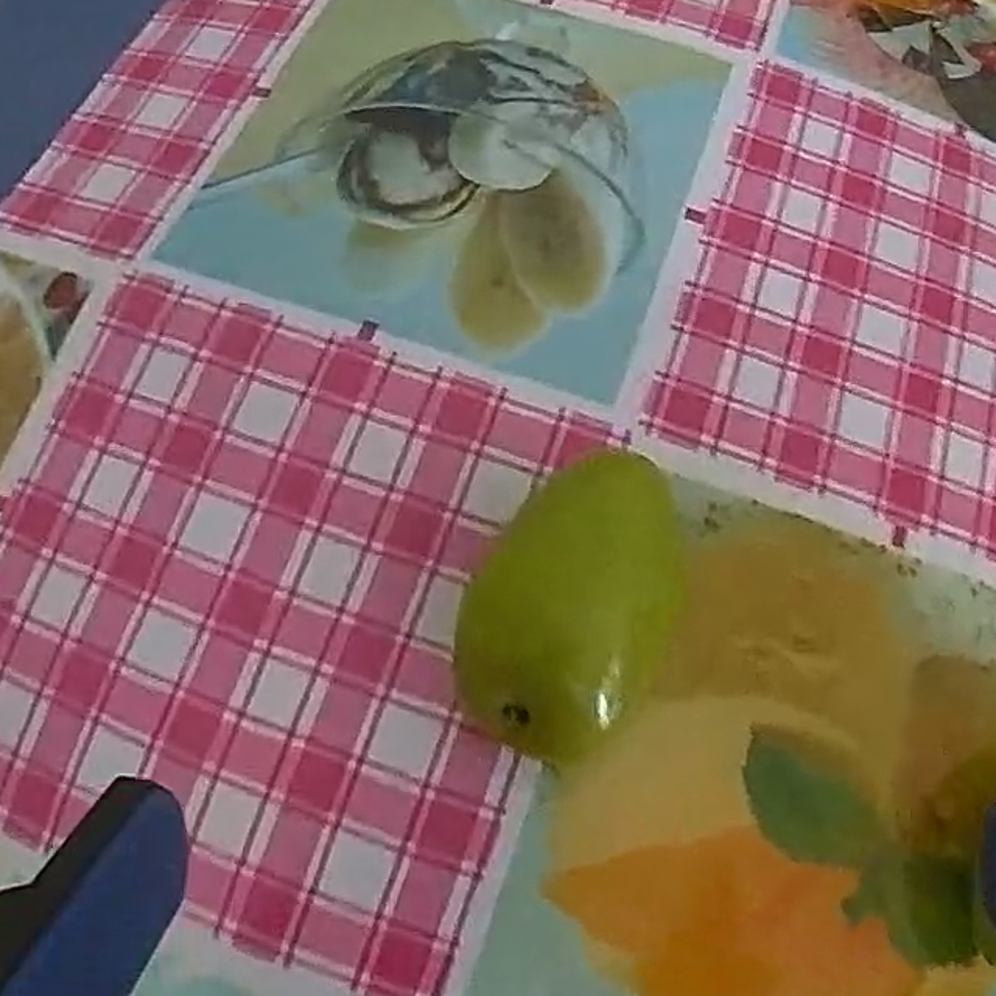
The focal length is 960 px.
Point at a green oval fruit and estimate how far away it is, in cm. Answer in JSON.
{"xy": [571, 607], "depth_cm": 15.5}
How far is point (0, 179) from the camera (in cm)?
21.1
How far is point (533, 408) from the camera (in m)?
0.202
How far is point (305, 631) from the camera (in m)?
0.181
